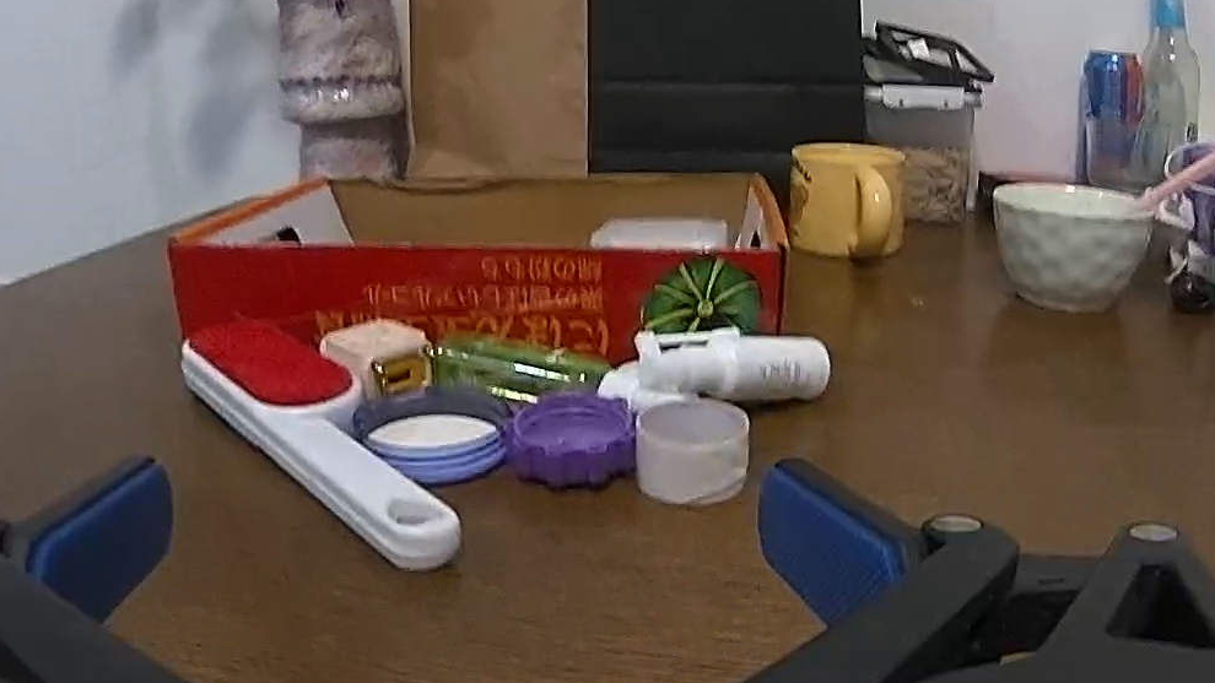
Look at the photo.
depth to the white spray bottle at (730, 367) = 37.8 cm
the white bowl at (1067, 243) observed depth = 47.3 cm
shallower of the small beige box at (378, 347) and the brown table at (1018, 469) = the brown table
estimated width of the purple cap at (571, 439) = 5.0 cm
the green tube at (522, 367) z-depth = 41.4 cm
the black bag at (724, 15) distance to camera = 77.2 cm
